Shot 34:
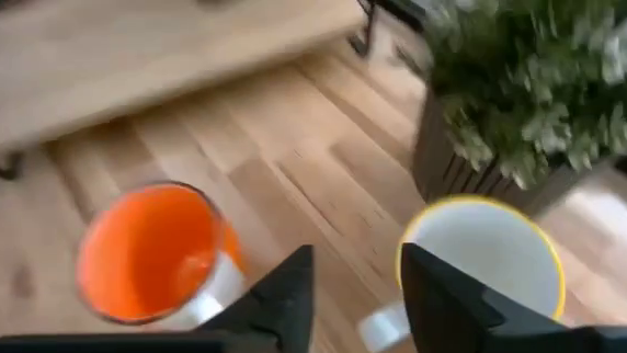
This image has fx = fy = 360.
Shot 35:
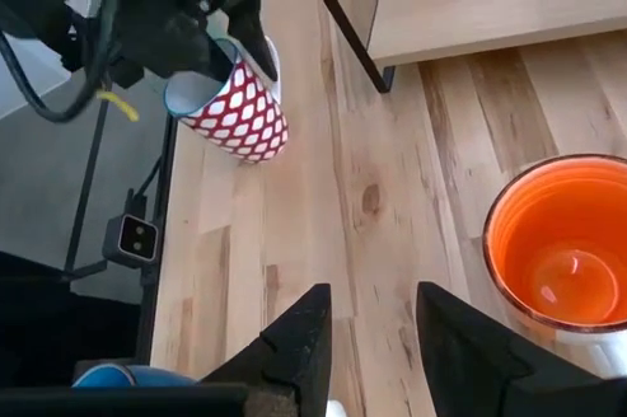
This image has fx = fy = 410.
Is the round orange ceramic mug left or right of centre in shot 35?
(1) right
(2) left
(1) right
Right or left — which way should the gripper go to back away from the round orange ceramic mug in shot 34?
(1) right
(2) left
(1) right
